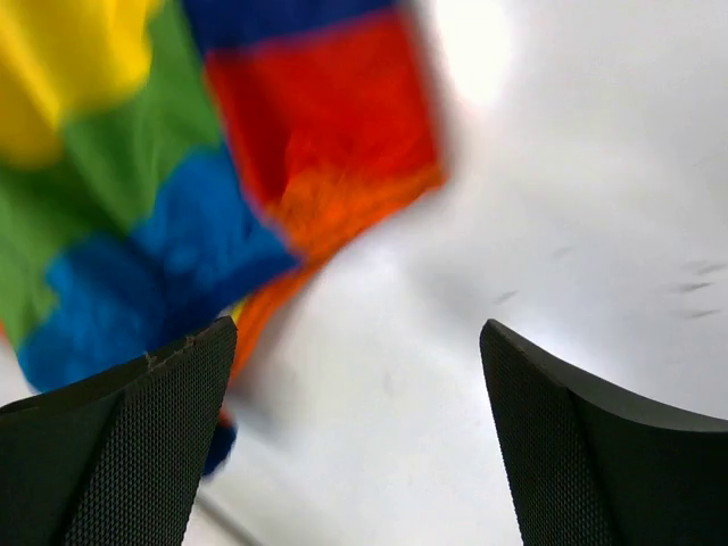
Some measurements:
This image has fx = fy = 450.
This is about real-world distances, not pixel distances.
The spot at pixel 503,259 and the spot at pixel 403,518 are 22 cm apart.
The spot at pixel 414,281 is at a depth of 25 cm.
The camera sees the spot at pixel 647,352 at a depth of 22 cm.
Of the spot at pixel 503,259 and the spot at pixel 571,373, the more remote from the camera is the spot at pixel 503,259.
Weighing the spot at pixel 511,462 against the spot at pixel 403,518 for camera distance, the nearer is the spot at pixel 511,462.
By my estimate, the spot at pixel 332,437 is 32 cm from the camera.
